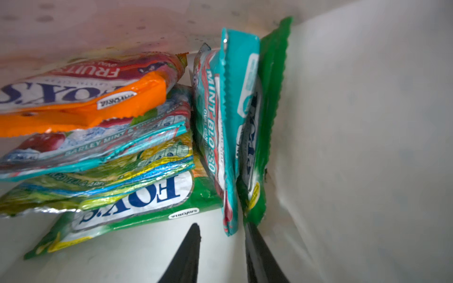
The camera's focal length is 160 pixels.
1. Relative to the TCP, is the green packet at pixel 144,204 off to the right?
nope
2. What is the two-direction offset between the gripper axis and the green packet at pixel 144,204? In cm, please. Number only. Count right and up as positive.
(-7.0, -2.5)
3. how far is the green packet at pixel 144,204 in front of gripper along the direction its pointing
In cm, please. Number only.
4.2
